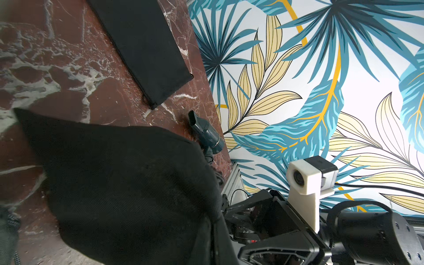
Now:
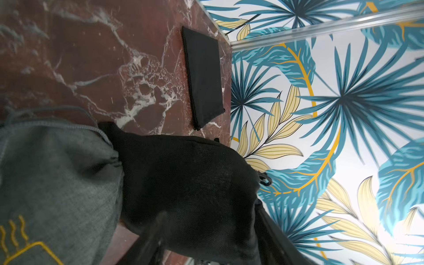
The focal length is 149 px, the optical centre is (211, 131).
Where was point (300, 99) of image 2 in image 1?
[282, 30]
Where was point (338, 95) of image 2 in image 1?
[329, 3]
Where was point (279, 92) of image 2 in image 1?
[255, 31]
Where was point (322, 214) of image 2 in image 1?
[338, 155]
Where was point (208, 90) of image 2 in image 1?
[157, 56]
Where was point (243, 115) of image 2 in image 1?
[223, 76]
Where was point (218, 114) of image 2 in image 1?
[185, 82]
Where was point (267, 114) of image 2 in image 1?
[248, 64]
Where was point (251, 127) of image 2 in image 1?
[236, 86]
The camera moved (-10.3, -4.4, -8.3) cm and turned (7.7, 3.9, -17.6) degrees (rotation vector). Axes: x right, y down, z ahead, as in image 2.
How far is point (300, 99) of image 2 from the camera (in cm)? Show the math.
Same point in image 1: (282, 30)
Lens distortion: small, but non-square pixels can throw off triangulation
Depth ≈ 66.5 cm
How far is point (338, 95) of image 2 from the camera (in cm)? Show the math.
Same point in image 1: (329, 3)
Lens distortion: small, but non-square pixels can throw off triangulation
Depth ≈ 60.8 cm
